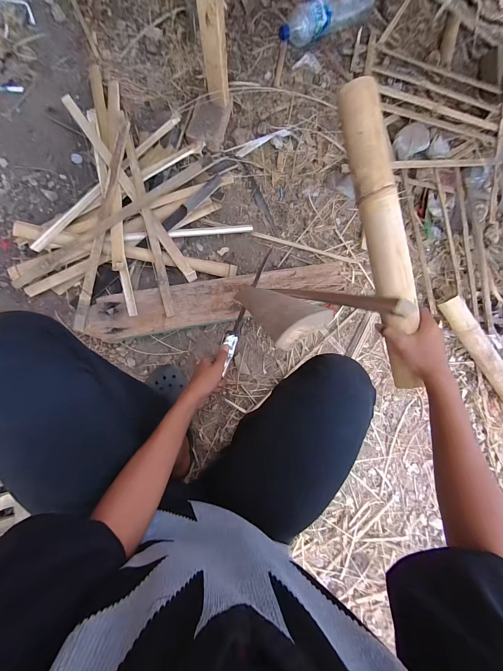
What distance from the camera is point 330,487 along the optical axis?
0.41 meters

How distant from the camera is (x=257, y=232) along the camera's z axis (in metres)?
0.78

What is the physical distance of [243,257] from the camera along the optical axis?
773mm

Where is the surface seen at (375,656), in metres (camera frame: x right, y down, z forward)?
(0.096, 0.249, 0.207)

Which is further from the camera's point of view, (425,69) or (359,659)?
(425,69)

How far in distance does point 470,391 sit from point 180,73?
4.183 ft

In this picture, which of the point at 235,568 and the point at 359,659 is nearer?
the point at 359,659

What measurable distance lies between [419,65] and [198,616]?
4.802ft

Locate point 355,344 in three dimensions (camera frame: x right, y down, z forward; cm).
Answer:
(31.4, 2.8, 80.5)

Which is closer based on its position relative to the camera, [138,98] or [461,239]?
[138,98]

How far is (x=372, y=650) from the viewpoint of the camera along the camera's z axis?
8.31 inches

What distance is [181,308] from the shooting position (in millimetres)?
675

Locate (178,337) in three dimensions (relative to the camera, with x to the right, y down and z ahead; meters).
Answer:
(-0.199, 0.007, 0.726)

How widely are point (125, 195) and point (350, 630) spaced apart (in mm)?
843

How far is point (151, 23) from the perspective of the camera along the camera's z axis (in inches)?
29.62

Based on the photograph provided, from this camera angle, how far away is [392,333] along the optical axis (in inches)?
18.48

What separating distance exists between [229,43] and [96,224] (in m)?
0.69

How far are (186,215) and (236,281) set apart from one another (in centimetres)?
21.0

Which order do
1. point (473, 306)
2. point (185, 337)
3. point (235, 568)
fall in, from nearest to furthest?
point (235, 568), point (185, 337), point (473, 306)

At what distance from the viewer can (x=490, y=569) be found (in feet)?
0.94

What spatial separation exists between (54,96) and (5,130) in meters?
0.15

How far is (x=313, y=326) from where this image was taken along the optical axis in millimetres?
203

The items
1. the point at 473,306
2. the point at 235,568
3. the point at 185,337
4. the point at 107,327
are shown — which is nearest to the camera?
the point at 235,568
